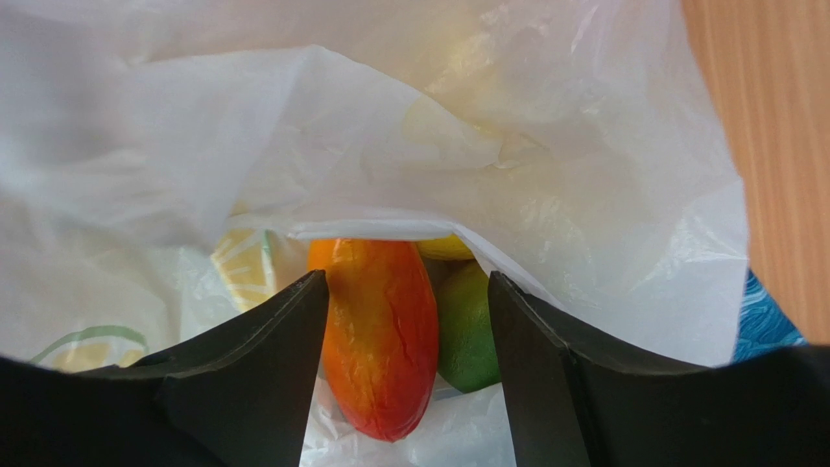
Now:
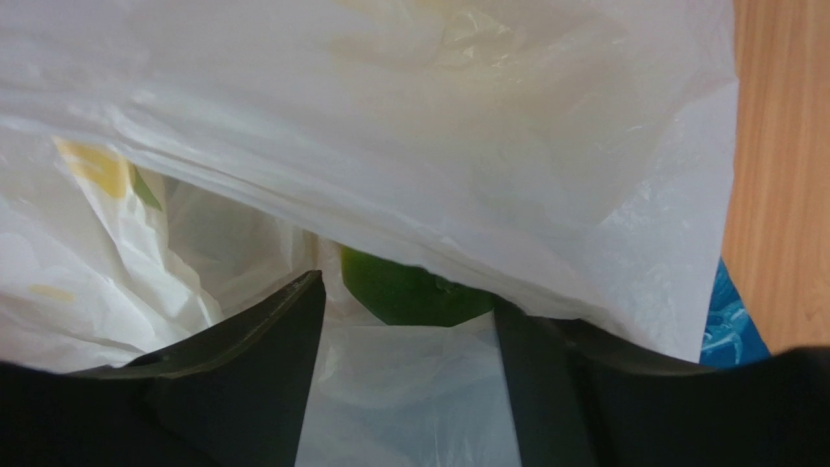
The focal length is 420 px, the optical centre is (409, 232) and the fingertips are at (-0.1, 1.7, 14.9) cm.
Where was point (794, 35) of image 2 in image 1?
[792, 100]
